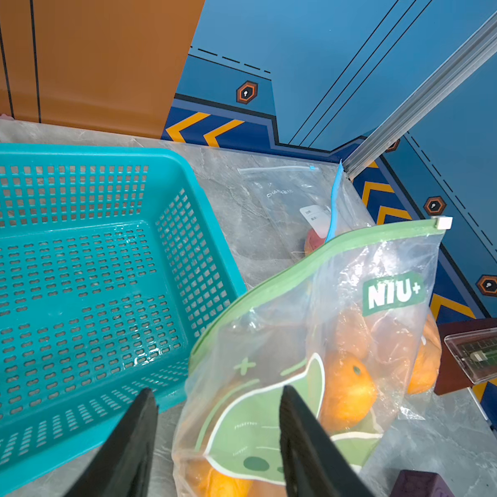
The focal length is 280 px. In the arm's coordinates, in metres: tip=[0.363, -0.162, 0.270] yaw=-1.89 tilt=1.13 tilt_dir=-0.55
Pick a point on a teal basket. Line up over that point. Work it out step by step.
Teal basket: pixel (35, 273)
Spot straight below the gripper: (110, 434)
Gap right in the image ≈ -0.115 m
Gap up in the image ≈ 0.146 m
Image right, in the arm's axes = (cos(yaw), sin(yaw)) = (cos(-1.89), sin(-1.89)) = (-0.314, -0.949)
Image up, in the arm's axes = (-sin(yaw), cos(yaw)) = (0.949, -0.314)
Move = gap right × image right + gap up × image up = -0.115 × (-0.314, -0.949) + 0.146 × (0.949, -0.314) = (0.175, 0.063) m
Goal = tip + move = (0.363, -0.162) + (0.175, 0.063) = (0.538, -0.099) m
Distance to move = √(0.175² + 0.063²) = 0.186 m
Lined up before the move (within 0.02 m)? 0.186 ≥ 0.02, so no
